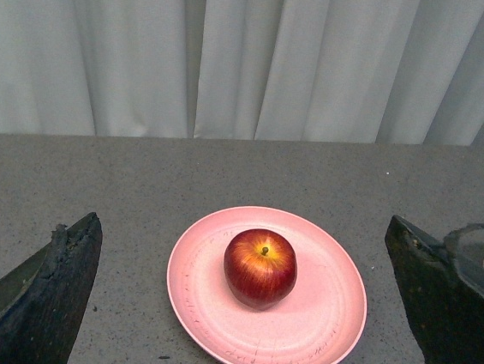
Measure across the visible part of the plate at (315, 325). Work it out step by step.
Actual span ≈ 22.4 cm
Edges: (168, 285), (363, 285)
Span in the image = 363 − 168 = 195 px
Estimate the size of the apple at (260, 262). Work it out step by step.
Actual span ≈ 8.5 cm
Edges: (260, 228), (260, 309)
Span in the image = 309 − 228 = 81 px
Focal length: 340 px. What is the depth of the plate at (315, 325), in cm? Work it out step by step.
Depth = focal length × actual span ÷ span in the image = 340 × 22.4 ÷ 195 = 39.1 cm
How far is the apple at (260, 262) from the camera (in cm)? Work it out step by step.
Depth = focal length × actual span ÷ span in the image = 340 × 8.5 ÷ 81 = 35.7 cm
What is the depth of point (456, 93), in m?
0.701
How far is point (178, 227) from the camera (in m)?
0.489
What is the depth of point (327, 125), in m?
0.708
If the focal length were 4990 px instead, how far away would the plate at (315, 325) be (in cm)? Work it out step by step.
Depth = focal length × actual span ÷ span in the image = 4990 × 22.4 ÷ 195 = 573.2 cm
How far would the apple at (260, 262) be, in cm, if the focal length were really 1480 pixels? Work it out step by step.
Depth = focal length × actual span ÷ span in the image = 1480 × 8.5 ÷ 81 = 155.3 cm
